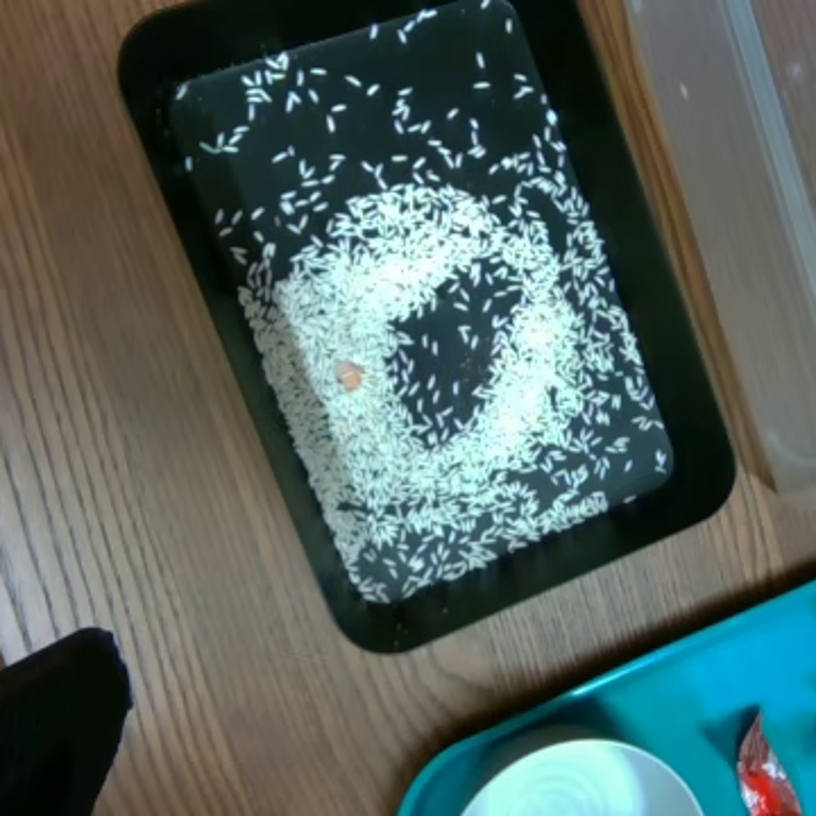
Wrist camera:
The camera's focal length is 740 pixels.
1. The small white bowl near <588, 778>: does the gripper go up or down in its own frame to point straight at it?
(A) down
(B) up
(A)
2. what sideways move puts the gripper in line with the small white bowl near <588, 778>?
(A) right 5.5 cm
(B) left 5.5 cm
(A)
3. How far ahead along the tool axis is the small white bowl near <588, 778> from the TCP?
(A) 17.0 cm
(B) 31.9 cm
(A)
